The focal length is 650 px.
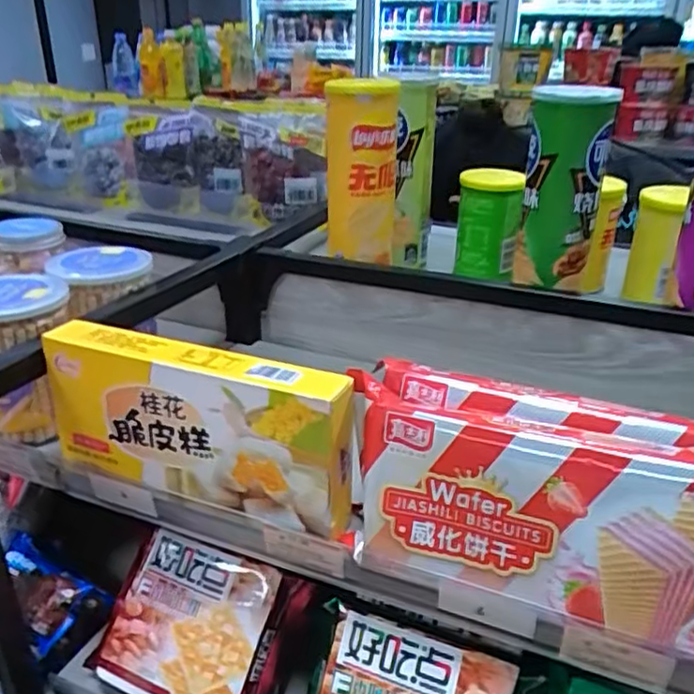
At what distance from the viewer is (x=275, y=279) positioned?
0.651m

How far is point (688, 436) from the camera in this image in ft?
1.175

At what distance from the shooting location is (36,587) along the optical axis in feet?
1.828

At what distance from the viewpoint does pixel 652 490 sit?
0.330 meters

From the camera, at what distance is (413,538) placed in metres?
0.381

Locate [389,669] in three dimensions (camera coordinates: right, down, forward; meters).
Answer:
(0.028, 0.209, 0.423)

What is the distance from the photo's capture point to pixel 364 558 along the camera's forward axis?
15.61 inches

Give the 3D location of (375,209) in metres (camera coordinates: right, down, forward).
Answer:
(0.027, -0.129, 0.611)

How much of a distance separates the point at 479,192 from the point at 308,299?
207 millimetres

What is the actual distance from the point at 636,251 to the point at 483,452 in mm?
404

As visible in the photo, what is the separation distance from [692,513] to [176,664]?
0.369 m

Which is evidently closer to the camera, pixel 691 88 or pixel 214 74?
pixel 691 88

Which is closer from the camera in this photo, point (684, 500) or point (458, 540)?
point (684, 500)

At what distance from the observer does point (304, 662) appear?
20.43 inches

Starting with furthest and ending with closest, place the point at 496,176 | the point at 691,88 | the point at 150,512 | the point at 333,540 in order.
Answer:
1. the point at 691,88
2. the point at 496,176
3. the point at 150,512
4. the point at 333,540

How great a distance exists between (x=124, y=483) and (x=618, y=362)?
0.410 m

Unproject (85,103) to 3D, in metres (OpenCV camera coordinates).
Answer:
(-0.364, -0.339, 0.908)

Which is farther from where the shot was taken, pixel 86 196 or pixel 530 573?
pixel 86 196

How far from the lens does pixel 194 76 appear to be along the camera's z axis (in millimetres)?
1763

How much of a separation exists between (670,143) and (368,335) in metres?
1.215

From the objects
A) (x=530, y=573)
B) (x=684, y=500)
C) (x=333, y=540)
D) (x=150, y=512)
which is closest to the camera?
(x=684, y=500)

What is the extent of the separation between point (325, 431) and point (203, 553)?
0.201 meters

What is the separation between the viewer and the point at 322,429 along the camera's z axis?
1.223 ft
